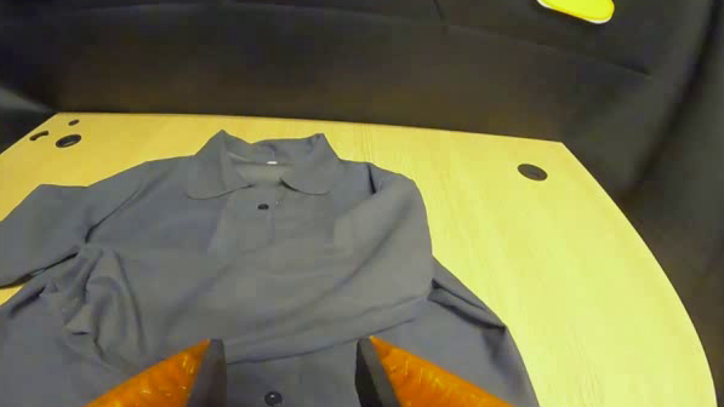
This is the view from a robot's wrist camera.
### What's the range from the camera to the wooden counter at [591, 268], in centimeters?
Approximately 45.2 cm.

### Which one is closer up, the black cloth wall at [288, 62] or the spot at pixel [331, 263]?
The spot at pixel [331, 263] is closer.

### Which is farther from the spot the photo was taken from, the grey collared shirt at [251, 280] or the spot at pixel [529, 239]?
The spot at pixel [529, 239], it's more distant.

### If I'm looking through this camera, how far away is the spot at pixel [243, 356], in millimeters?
Around 293 mm.

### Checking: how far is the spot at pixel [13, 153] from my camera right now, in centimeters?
Somewhere near 54.7 cm.

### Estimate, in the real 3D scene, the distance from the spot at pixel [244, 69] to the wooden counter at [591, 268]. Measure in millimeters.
Looks like 647 mm.

